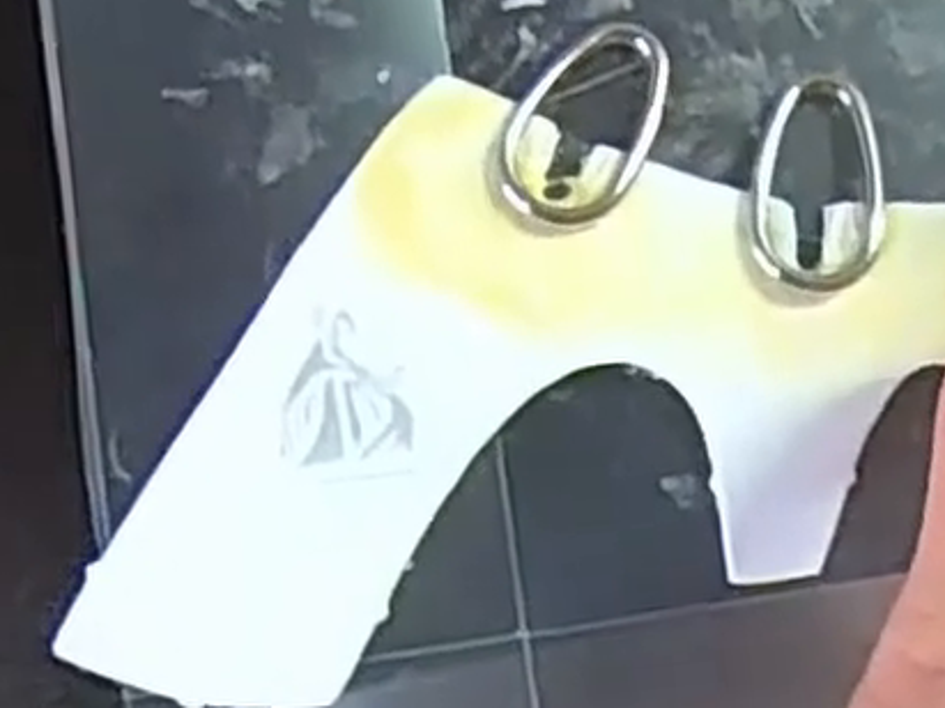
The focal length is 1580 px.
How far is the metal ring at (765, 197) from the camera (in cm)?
23.2
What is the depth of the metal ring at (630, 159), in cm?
23.0
